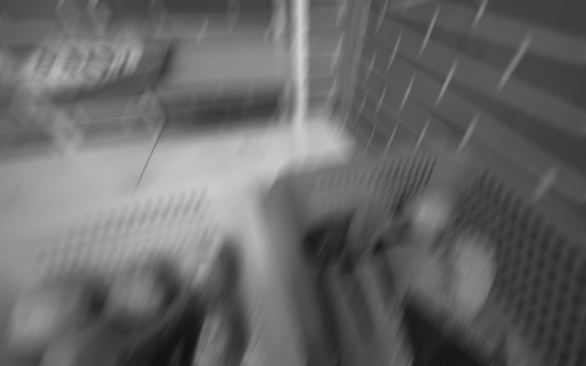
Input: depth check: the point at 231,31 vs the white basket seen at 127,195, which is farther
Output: point at 231,31
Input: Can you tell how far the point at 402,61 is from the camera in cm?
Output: 36
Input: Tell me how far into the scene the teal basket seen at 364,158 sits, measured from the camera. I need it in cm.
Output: 24
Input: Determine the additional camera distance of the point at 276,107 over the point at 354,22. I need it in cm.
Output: 9
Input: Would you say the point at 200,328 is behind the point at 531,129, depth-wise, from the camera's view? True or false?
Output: False.
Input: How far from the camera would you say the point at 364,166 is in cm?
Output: 24
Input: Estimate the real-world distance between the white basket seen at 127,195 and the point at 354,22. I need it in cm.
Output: 50
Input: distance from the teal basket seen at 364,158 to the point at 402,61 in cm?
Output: 23
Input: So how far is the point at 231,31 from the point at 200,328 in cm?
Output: 47
